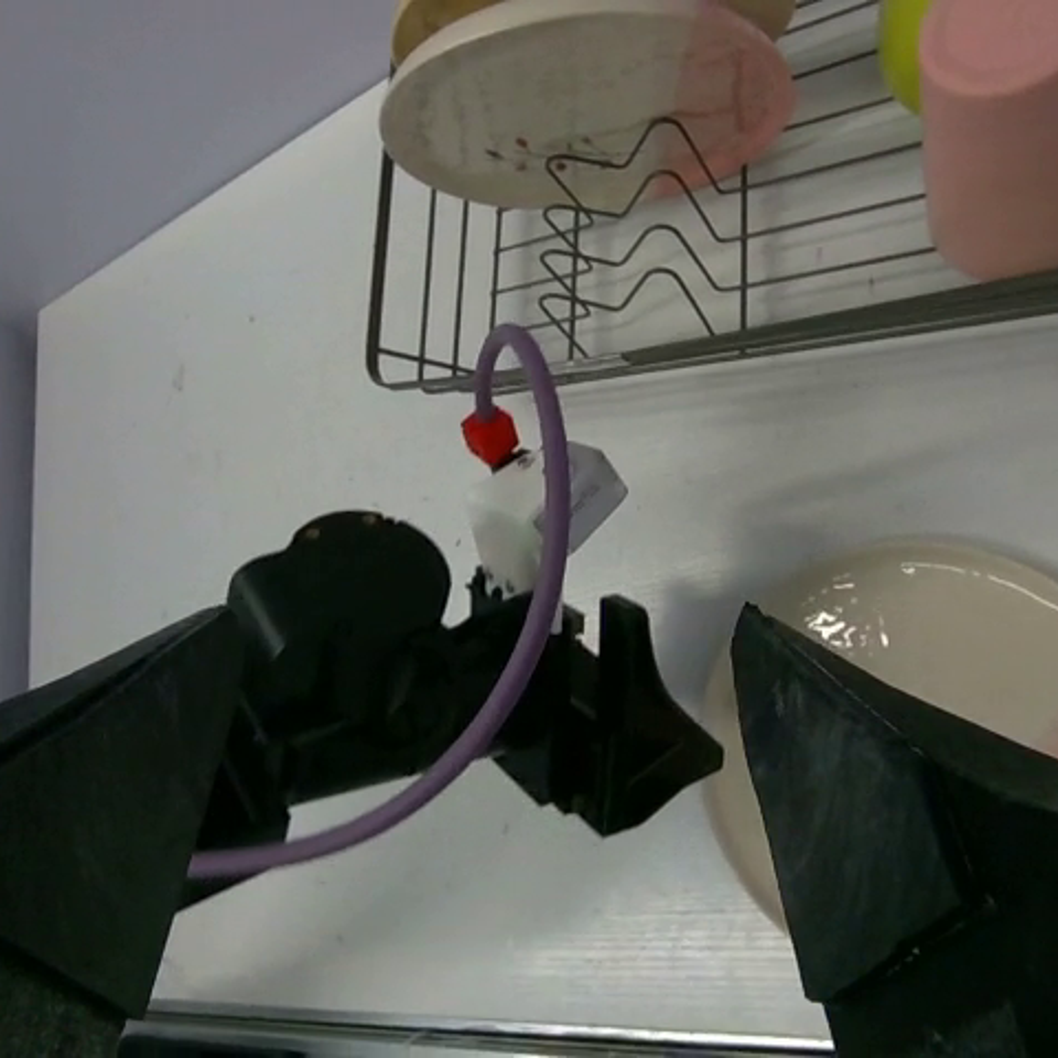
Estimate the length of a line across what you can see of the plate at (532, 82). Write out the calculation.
Physical size ≈ 20.1 cm
Opposite edges: (384, 105), (792, 105)
Apparent size = 792 − 384 = 408 px
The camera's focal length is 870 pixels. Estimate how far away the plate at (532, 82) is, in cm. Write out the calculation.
Depth = focal length × physical size ÷ apparent size = 870 × 20.1 ÷ 408 = 42.9 cm
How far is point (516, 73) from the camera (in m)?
0.400
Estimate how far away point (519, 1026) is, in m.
0.509
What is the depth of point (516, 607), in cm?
36.1
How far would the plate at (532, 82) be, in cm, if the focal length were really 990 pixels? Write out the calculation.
Depth = focal length × physical size ÷ apparent size = 990 × 20.1 ÷ 408 = 48.8 cm
